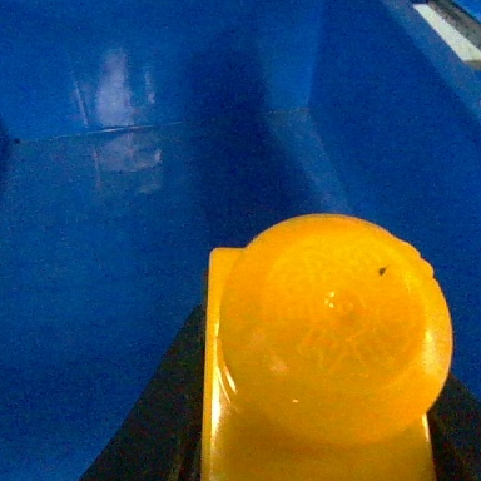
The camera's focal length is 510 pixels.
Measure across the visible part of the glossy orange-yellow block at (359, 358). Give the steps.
Physical size ≈ 3.3 cm
Edges: (206, 358), (450, 358)
Size in the image = 450 - 206 = 244 px
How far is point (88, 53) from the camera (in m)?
0.449
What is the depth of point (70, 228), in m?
0.428
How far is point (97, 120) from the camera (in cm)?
49.8
